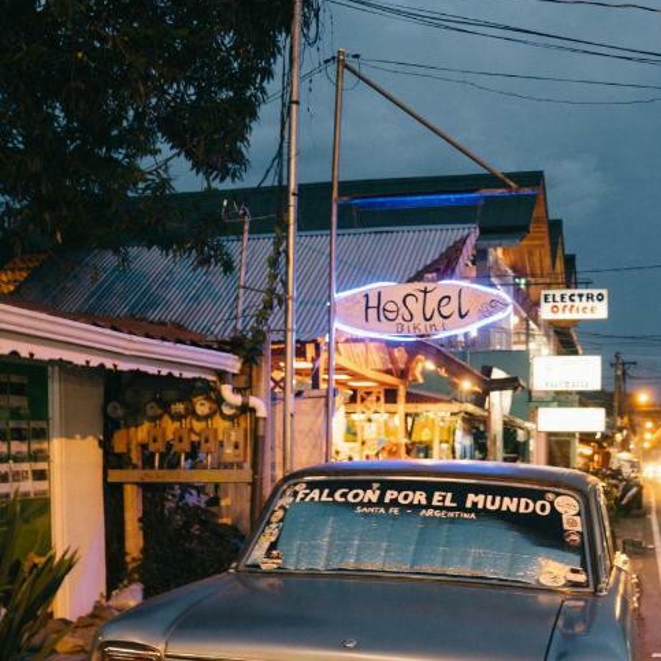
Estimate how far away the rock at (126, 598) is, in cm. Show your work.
Opposite edges: (107, 606), (143, 588)
True size ≈ 38.1 cm
Apparent size = √((143 - 107)² + (606 - 588)²) = 40 px
Focal length ≈ 1030 px
Distance from the camera = focal length · true size / apparent size = 1030 · 38.1 / 40 = 981.1 cm
